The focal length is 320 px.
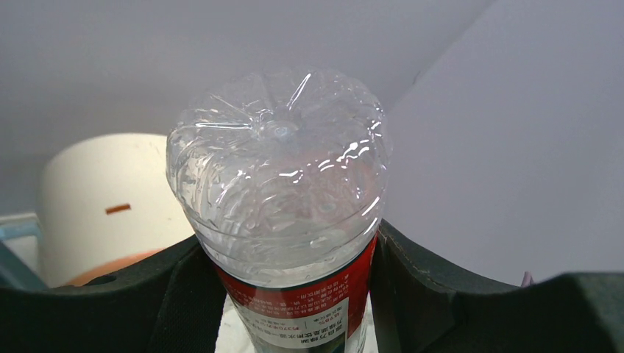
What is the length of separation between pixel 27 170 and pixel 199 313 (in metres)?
0.468

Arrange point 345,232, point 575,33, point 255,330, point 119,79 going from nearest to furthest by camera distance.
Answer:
point 345,232, point 255,330, point 119,79, point 575,33

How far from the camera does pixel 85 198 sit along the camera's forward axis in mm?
321

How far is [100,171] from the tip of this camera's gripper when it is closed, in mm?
296

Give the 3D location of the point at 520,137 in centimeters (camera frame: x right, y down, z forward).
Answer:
(48.4, -10.2, 74.3)

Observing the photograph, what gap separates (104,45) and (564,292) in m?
0.430

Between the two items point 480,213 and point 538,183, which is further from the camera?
point 480,213

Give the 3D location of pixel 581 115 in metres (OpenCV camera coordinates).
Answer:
(0.568, -0.138, 0.671)

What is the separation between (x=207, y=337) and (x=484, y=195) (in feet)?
2.744

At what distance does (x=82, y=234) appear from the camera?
11.89 inches

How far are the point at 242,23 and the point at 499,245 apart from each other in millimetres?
766

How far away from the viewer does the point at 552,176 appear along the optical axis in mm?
712

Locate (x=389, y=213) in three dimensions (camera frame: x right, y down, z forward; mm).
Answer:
(227, 100, 969)

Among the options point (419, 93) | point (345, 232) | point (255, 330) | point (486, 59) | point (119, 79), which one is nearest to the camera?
point (345, 232)

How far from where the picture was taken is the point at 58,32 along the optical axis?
310mm

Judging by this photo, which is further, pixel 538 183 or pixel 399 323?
pixel 538 183

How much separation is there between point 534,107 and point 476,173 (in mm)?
197

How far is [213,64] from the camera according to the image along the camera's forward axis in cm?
44.5

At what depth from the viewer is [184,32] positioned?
380mm

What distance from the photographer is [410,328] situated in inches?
3.17

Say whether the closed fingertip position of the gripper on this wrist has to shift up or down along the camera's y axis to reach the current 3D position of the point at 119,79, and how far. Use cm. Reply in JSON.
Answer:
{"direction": "up", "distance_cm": 14.2}

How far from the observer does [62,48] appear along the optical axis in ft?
1.058

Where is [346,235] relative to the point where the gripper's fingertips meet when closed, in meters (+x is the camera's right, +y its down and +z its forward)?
(0.016, -0.003, -0.059)

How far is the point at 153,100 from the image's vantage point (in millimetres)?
438

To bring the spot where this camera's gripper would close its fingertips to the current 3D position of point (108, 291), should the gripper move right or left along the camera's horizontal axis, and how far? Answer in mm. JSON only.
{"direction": "left", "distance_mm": 33}

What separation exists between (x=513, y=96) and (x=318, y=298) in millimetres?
831

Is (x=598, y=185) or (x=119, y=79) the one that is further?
(x=598, y=185)
